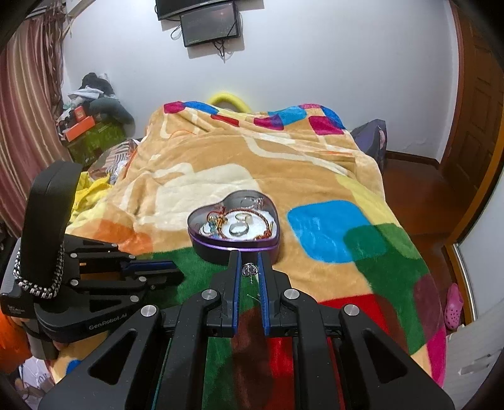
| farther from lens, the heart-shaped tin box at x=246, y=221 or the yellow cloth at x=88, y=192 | the yellow cloth |
